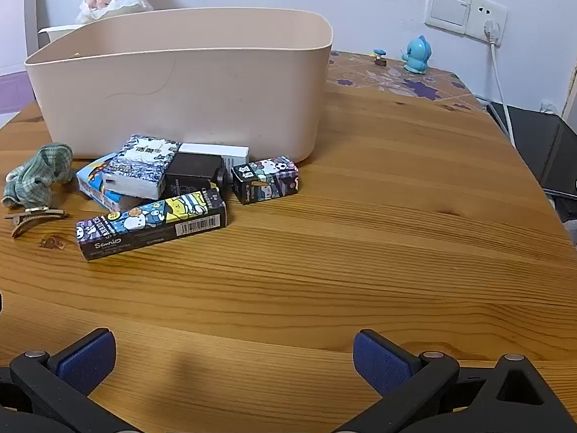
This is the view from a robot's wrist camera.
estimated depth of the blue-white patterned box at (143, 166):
28.1cm
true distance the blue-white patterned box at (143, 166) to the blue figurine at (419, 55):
54.4cm
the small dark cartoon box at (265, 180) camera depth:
29.6cm
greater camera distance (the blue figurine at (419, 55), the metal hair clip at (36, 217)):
The blue figurine
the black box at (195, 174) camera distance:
28.8cm
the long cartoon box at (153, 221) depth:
26.2cm
